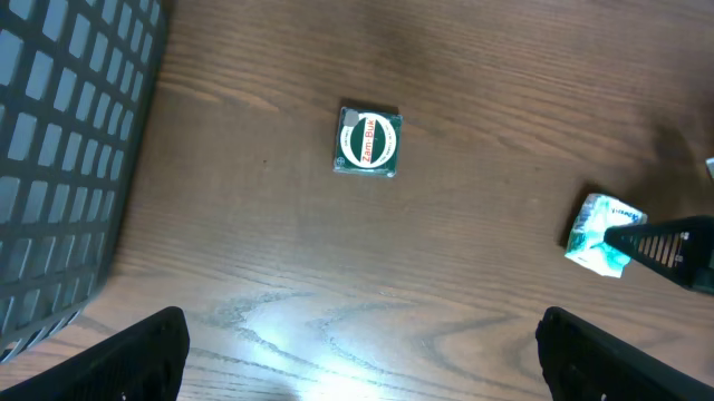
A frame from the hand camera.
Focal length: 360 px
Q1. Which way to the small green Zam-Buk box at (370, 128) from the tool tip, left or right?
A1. right

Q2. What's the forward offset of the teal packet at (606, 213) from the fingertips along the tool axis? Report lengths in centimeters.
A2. 25.8 centimeters

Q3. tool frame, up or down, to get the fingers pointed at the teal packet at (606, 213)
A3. down

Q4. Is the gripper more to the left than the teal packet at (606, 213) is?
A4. yes

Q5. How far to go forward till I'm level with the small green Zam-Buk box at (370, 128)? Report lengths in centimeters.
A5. 28.7 centimeters

